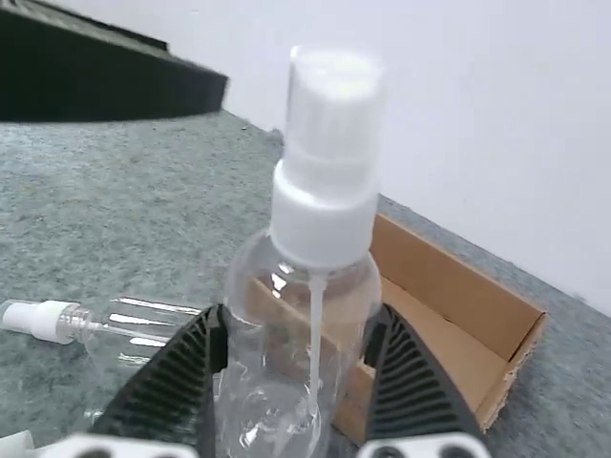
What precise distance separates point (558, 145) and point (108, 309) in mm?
413

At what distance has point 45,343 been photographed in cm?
25.3

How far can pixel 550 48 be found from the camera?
1.301ft

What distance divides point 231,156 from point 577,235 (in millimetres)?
386

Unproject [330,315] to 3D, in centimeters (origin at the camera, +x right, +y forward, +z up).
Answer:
(0.4, 11.4, -2.3)

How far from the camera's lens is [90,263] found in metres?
0.32

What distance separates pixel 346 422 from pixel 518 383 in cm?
14.8

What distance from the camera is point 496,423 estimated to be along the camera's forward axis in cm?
28.0

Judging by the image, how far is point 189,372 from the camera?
9.9 centimetres

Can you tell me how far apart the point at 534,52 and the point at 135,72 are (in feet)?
1.37

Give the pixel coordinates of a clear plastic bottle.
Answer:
(301, 315)

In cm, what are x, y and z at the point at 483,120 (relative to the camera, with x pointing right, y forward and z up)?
(17.5, 44.8, 11.3)

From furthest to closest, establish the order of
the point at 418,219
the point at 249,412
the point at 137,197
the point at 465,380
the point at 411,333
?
the point at 418,219, the point at 137,197, the point at 465,380, the point at 249,412, the point at 411,333

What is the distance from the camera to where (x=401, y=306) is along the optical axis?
1.176 ft

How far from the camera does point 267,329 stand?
117 mm

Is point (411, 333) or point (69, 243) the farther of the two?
point (69, 243)

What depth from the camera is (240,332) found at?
0.396 feet

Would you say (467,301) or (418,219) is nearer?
(467,301)
